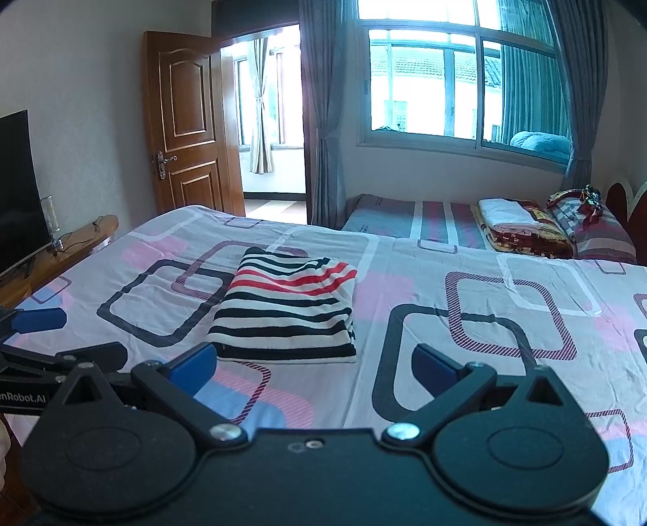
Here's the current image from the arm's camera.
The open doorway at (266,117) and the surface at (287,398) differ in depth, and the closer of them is the surface at (287,398).
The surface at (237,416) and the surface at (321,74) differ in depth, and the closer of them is the surface at (237,416).
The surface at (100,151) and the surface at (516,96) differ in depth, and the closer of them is the surface at (100,151).
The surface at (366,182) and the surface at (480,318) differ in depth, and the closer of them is the surface at (480,318).
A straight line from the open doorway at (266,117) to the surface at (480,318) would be 3.80 m long.
